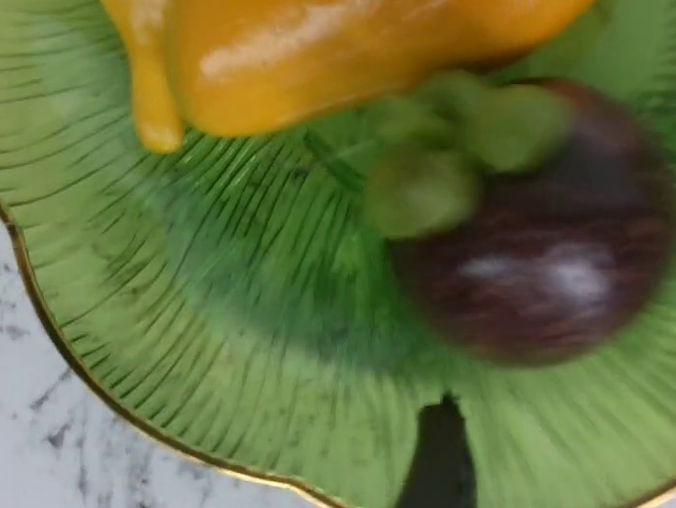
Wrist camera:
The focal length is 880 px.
Input: distance camera the mangosteen at column 543, row 270
Give it in mm. Format: JSON
Output: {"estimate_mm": 184}
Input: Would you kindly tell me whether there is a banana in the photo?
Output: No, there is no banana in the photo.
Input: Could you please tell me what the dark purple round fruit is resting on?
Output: It is resting on a green ribbed plate.
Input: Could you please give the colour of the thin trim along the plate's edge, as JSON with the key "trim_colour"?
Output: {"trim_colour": "gold"}
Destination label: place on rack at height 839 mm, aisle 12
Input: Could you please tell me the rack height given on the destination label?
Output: 839 mm
